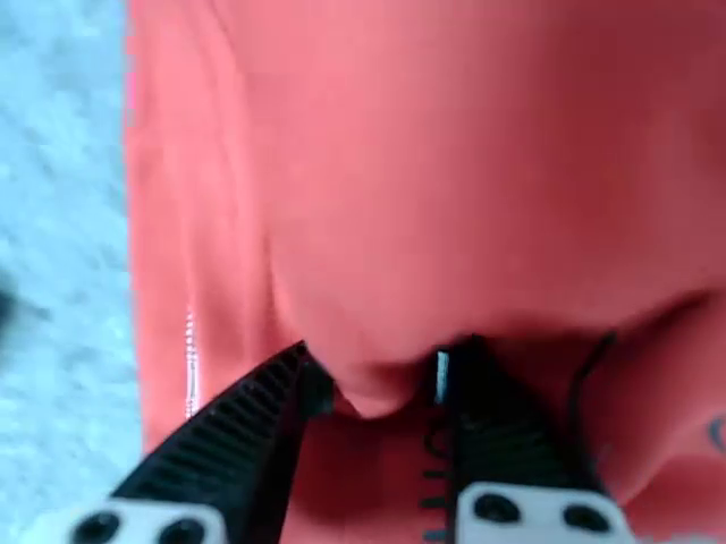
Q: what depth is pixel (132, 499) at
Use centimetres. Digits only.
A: 7.9
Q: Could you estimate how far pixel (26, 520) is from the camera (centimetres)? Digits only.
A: 16.8
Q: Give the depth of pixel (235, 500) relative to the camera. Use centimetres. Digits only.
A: 8.0
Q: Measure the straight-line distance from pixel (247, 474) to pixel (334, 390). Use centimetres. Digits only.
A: 3.9
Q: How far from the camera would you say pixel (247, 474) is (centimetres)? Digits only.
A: 8.5
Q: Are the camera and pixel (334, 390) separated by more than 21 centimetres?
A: no
